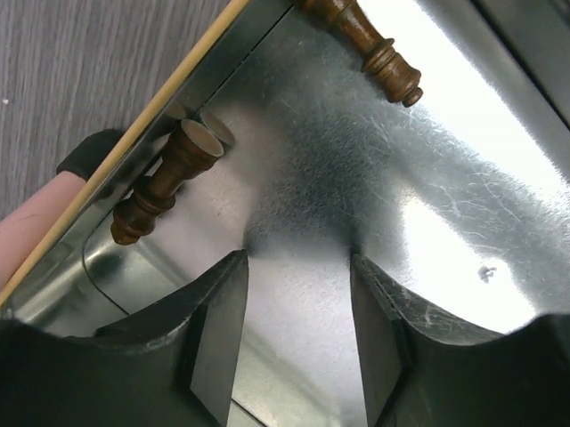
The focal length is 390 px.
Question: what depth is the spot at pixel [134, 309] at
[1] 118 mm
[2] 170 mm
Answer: [2] 170 mm

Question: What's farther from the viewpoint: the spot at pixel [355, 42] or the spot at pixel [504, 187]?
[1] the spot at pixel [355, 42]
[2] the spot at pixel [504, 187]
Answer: [2] the spot at pixel [504, 187]

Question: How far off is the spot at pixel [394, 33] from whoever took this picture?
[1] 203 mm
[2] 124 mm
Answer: [2] 124 mm

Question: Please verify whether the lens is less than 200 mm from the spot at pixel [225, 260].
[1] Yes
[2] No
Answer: [1] Yes

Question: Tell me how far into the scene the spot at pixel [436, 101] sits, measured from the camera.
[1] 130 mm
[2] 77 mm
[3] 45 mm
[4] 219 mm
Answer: [1] 130 mm

